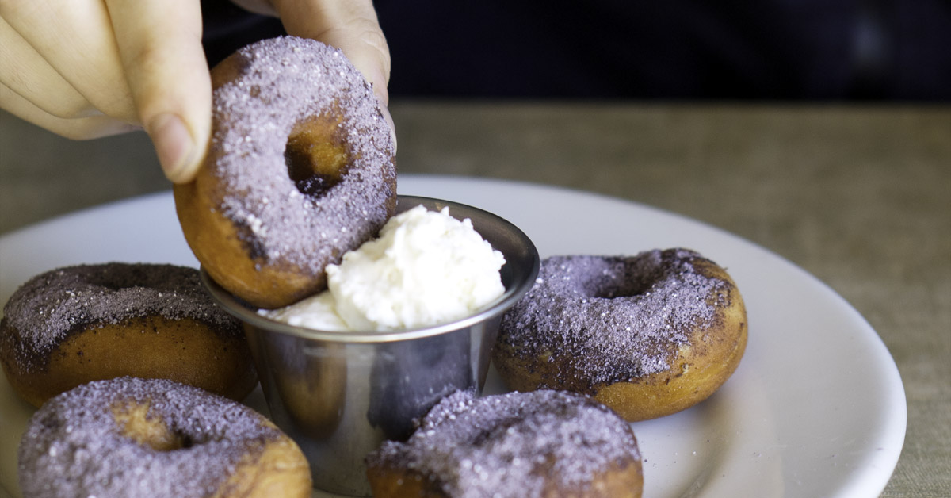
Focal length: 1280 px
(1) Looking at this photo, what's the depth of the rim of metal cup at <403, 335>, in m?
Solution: 0.238
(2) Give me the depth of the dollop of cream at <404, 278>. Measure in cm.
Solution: 24.1
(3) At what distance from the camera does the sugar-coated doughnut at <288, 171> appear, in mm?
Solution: 260
